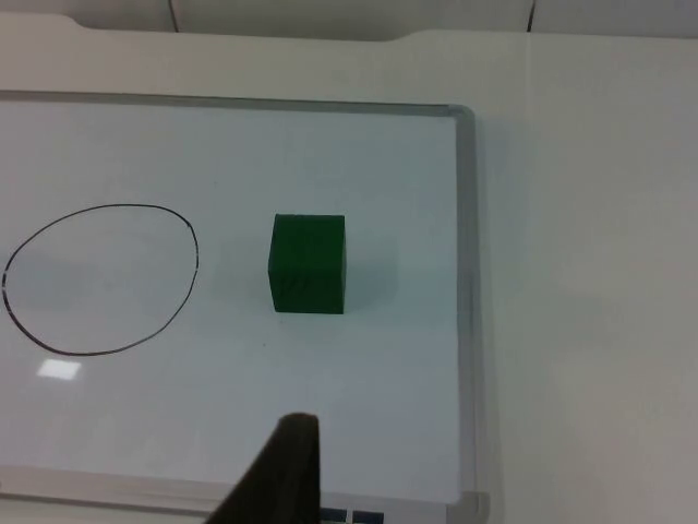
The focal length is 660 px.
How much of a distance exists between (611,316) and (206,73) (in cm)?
44.8

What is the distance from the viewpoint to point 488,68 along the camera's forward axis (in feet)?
2.15

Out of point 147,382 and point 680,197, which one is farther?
point 680,197

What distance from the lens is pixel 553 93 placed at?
62.5cm

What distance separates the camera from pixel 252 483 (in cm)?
9.3

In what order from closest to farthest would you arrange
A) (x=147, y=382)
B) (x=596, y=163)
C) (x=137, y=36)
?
1. (x=147, y=382)
2. (x=596, y=163)
3. (x=137, y=36)

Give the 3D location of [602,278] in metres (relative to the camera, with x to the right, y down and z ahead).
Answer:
(0.184, -0.001, 0.483)

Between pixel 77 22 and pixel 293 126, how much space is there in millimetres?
343

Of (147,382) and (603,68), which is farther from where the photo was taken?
(603,68)

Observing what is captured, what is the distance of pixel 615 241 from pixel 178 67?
452mm

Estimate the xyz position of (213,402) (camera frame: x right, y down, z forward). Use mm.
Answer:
(-86, 78, 427)

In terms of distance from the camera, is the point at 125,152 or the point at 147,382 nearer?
the point at 147,382

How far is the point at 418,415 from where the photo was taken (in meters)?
0.41

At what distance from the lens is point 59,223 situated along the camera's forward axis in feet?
1.76

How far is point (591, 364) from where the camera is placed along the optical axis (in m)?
0.44

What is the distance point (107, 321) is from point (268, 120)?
9.62 inches

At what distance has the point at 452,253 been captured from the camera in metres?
0.50

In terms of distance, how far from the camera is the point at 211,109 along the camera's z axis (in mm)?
625

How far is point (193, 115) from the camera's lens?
0.62 meters

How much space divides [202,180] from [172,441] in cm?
23.8

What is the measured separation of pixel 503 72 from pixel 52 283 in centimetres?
44.9

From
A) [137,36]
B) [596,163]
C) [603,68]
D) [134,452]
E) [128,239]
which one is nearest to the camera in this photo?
[134,452]

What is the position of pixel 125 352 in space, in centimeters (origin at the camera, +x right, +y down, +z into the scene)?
(-15.1, 4.8, 45.5)
